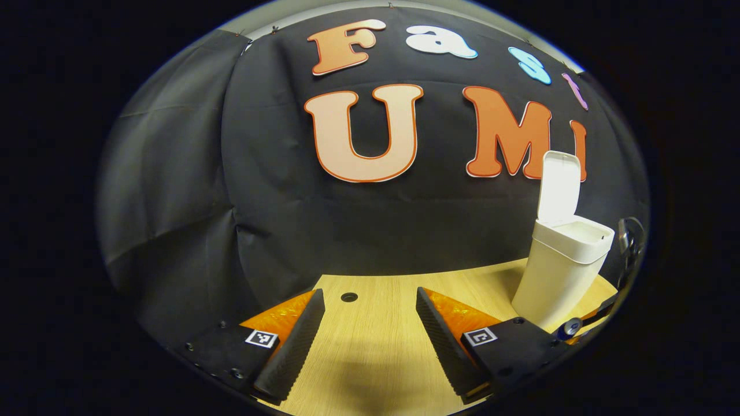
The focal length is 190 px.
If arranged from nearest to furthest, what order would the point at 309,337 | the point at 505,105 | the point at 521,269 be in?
the point at 309,337 → the point at 505,105 → the point at 521,269

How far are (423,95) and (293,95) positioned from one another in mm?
375

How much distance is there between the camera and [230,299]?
352mm

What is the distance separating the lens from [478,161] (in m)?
0.429

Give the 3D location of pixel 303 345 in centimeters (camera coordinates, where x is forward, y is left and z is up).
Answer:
(8.0, 4.1, -9.4)

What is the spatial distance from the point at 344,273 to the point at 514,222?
0.649m

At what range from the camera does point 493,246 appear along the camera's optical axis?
21.46 inches

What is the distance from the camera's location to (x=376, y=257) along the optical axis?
60.2 cm

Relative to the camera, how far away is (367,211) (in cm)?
53.0

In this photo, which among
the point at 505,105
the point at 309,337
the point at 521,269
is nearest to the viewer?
the point at 309,337

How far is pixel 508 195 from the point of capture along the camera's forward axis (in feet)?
1.504

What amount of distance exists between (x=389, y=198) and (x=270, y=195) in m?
0.341

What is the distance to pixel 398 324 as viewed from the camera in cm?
43.4

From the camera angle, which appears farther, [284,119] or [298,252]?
[298,252]

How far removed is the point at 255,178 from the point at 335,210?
10.22 inches

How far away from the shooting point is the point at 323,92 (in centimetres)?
39.8

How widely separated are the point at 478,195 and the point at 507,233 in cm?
22.6

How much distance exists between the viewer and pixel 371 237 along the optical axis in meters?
0.567

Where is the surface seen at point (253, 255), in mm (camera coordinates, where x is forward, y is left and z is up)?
(456, 342, -146)

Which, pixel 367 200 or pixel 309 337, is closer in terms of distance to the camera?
pixel 309 337

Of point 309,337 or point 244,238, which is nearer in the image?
point 309,337

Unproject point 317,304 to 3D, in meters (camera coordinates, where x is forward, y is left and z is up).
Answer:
(0.127, 0.042, -0.084)

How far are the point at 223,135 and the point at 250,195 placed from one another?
0.214 m
